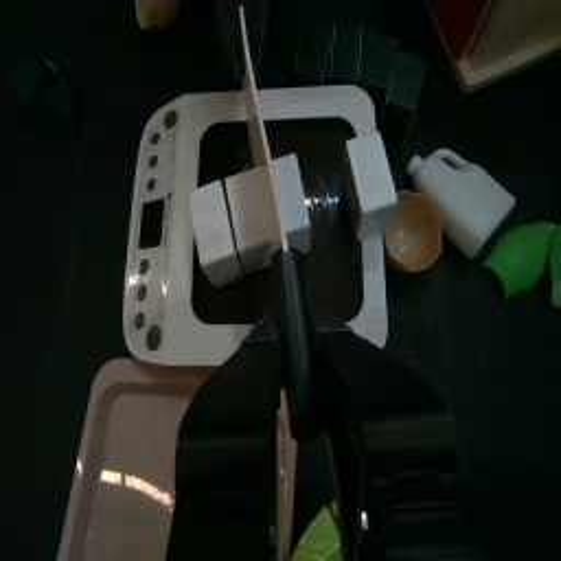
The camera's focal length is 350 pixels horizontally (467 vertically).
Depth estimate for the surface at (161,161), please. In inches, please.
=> 9.9
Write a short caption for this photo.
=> A black gripper holds a knife over white blocks on a toy scale or cooktop, with play food scattered around.
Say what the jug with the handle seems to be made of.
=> It seems to be made of white plastic.
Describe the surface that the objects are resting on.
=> The objects are on a dark, nearly black surface in dim light.
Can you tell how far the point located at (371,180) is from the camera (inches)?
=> 7.7
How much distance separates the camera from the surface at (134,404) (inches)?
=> 9.5
